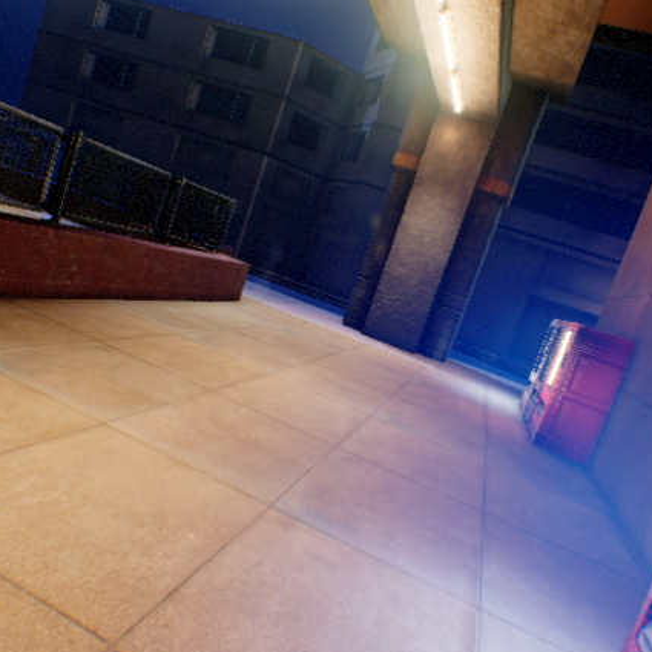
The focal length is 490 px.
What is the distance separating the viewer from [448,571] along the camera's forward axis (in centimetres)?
336

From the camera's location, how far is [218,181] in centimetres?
2716

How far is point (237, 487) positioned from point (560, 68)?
10189mm

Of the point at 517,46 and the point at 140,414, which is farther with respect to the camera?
the point at 517,46

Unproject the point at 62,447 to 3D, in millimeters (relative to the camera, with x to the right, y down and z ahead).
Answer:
(-1743, 807, 3446)

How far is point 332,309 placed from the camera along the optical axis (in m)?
20.4

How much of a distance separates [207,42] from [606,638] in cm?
3090

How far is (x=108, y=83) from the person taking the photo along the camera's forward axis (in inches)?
1188

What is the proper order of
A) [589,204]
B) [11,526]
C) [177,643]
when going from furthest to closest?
1. [589,204]
2. [11,526]
3. [177,643]

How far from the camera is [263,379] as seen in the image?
20.9 feet

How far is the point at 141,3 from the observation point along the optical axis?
28347 mm

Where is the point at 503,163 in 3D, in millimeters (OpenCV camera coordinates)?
(4574, -4155, 12142)

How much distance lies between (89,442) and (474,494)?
348 cm

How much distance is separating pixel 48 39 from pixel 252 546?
36752 mm

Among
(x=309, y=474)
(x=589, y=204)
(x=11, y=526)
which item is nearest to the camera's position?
(x=11, y=526)

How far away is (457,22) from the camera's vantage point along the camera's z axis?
813cm

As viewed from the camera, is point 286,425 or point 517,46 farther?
point 517,46

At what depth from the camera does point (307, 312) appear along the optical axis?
45.8 feet

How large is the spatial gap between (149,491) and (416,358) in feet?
31.7

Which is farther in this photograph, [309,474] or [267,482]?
[309,474]

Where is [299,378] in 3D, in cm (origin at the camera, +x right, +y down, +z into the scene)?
(-34, 73, 698)

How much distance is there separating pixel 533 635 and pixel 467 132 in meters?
11.6

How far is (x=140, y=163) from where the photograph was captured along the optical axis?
8.23 meters
